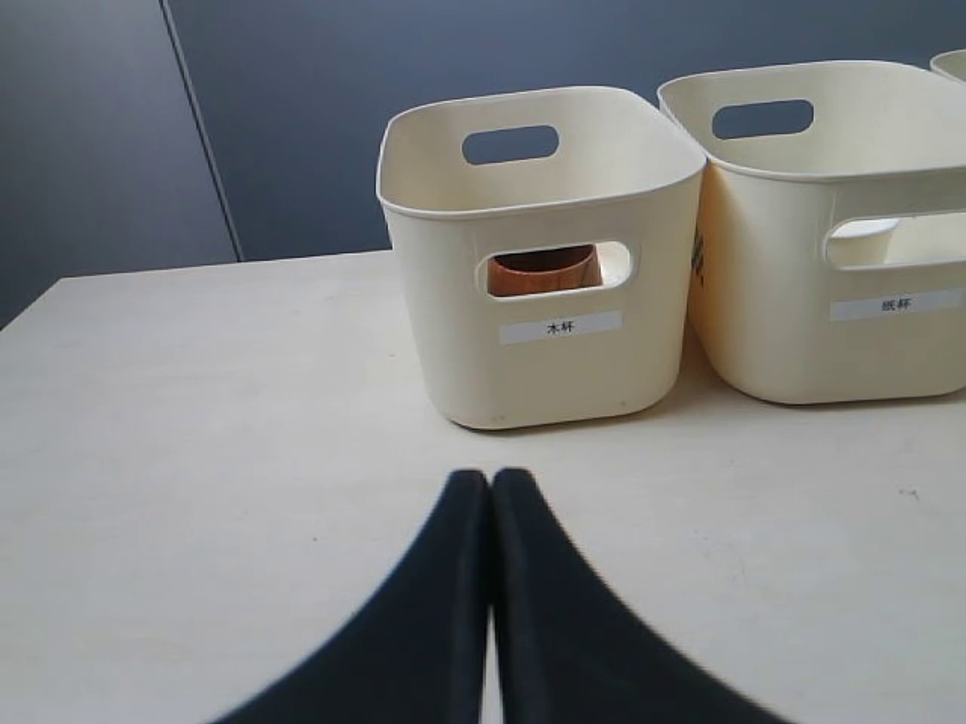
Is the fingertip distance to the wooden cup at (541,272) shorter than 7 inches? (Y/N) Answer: N
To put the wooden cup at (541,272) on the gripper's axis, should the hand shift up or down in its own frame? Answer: down
